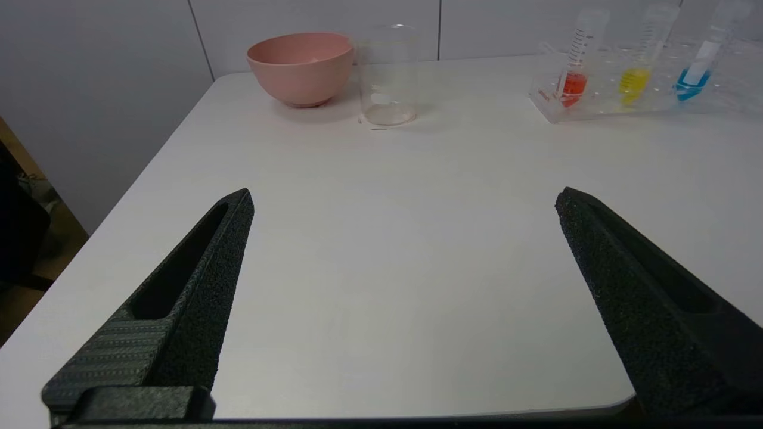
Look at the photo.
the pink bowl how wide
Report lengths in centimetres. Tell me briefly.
About 12.7 cm.
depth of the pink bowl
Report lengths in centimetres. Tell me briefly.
Approximately 48.9 cm.
